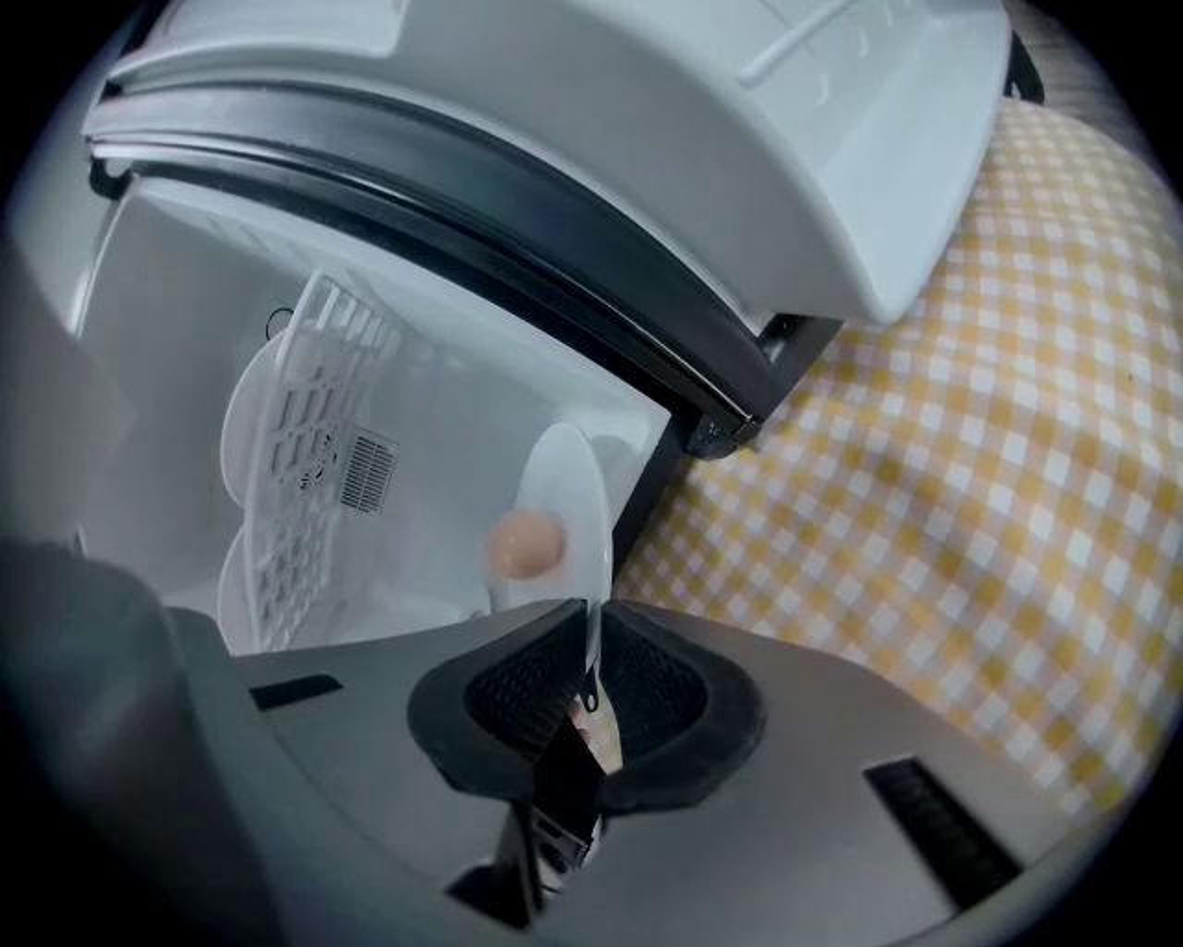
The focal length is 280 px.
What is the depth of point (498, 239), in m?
0.071
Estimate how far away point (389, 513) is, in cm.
29.2
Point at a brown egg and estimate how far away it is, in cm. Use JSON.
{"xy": [527, 541], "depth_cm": 14.7}
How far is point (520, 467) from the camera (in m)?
0.327
